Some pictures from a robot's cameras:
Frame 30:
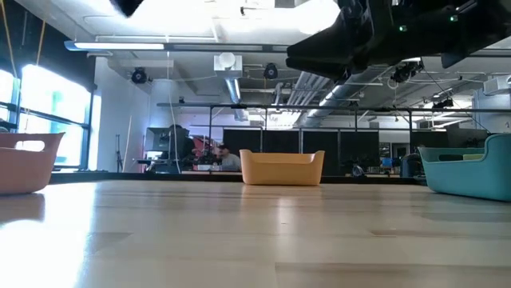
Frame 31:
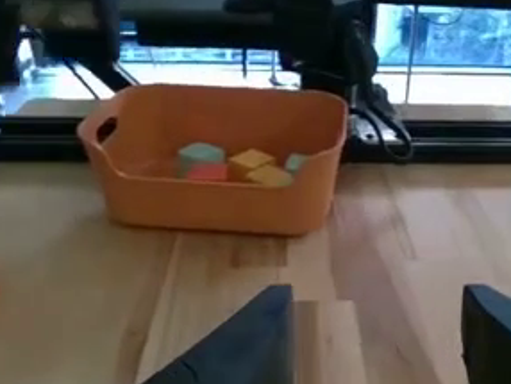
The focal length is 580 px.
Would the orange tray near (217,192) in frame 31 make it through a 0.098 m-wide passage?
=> no
